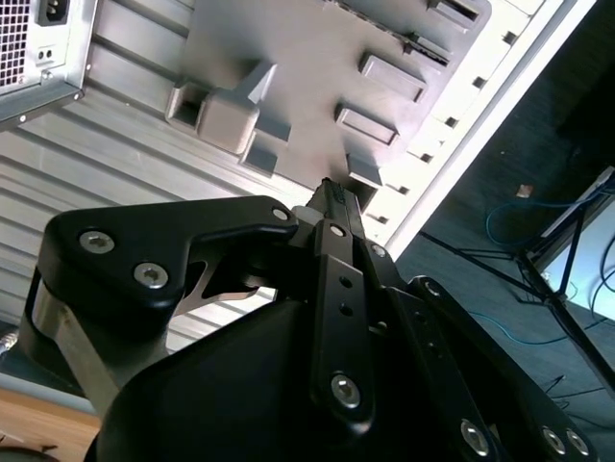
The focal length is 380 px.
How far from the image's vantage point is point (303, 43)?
1.038 ft

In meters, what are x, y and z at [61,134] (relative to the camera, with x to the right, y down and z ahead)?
(-0.244, -0.093, 0.374)

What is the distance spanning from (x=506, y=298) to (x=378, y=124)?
145.5 centimetres

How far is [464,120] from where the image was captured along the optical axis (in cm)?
35.1

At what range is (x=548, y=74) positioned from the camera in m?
1.092

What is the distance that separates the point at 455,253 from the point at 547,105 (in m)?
0.532

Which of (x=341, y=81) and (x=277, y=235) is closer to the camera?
(x=277, y=235)

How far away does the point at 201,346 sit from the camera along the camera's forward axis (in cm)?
6.9

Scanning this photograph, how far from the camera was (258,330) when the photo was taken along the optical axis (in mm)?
78

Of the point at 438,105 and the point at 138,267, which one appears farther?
the point at 438,105

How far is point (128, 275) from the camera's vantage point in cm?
7.3

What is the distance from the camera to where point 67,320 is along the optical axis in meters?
0.076

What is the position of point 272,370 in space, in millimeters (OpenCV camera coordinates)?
(-6, 27, 71)

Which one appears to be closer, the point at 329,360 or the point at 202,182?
the point at 329,360

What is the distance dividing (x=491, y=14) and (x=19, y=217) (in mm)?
513

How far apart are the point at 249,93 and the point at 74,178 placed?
271 mm

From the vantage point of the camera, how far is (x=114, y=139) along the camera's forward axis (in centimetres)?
37.4

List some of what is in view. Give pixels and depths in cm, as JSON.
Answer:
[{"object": "fixture", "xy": [317, 76], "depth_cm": 33.0}]
